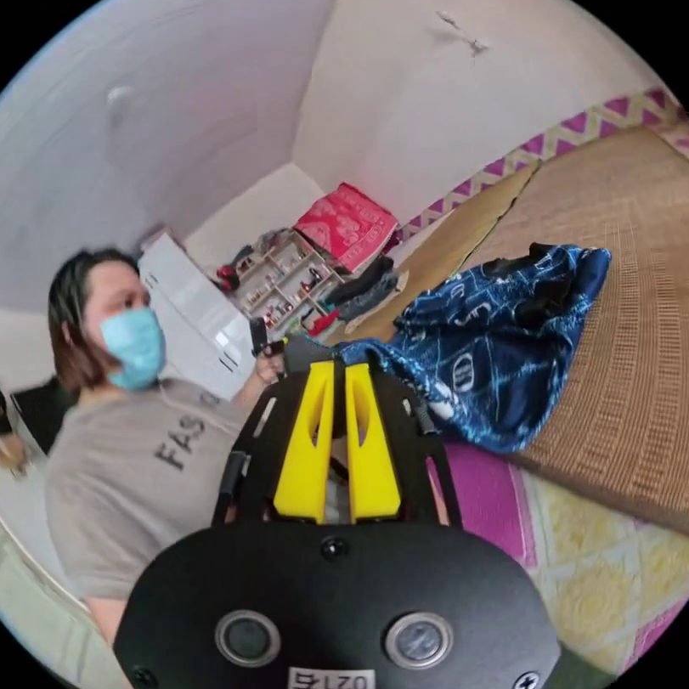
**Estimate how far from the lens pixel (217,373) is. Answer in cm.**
Approximately 232.7 cm.

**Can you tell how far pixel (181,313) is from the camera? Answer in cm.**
223.9 cm.

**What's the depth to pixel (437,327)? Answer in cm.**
It's 53.5 cm away.

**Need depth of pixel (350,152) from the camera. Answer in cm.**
Depth: 233.1 cm.

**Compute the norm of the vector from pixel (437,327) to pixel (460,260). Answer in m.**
0.434 m

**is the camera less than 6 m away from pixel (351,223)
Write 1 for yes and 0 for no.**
1

